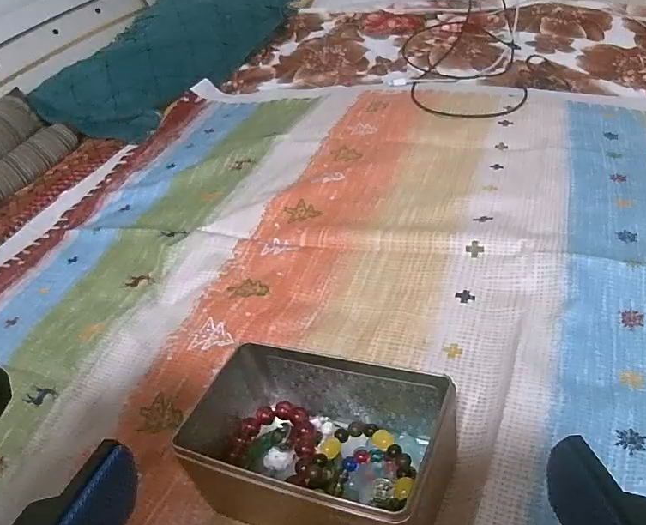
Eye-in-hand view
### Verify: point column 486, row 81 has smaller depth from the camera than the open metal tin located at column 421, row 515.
nope

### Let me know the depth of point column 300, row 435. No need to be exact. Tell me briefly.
Point column 300, row 435 is at a depth of 340 millimeters.

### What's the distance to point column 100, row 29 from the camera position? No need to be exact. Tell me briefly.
The camera depth at point column 100, row 29 is 1184 millimeters.

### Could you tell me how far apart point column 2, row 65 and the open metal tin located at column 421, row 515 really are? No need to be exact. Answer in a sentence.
The Euclidean distance from point column 2, row 65 to the open metal tin located at column 421, row 515 measures 1214 millimeters.

